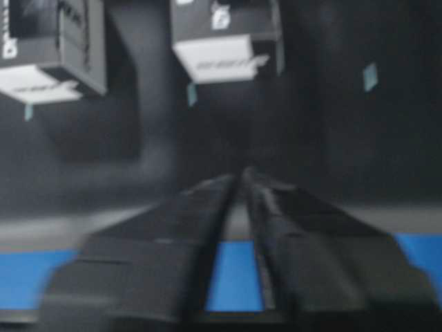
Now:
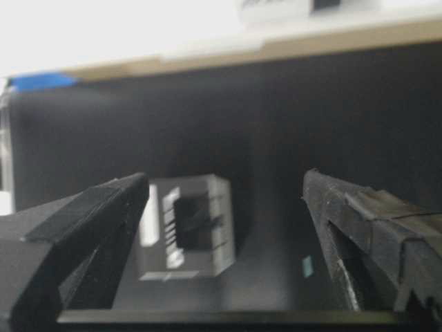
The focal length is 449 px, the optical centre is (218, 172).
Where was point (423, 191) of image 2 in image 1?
out of view
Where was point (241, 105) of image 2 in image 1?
out of view
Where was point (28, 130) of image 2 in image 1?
out of view
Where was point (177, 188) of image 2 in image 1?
out of view
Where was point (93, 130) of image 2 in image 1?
out of view
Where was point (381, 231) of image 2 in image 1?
on the gripper
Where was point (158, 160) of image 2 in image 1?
out of view
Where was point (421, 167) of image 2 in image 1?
out of view
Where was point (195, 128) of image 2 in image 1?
out of view
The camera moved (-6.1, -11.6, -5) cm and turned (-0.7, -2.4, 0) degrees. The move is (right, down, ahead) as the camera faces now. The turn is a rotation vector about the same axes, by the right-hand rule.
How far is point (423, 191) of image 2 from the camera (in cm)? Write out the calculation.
Same point in image 1: out of view, so can't triangulate
Depth: about 29.0 cm
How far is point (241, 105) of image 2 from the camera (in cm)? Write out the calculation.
Same point in image 1: out of view, so can't triangulate
Depth: about 31.9 cm
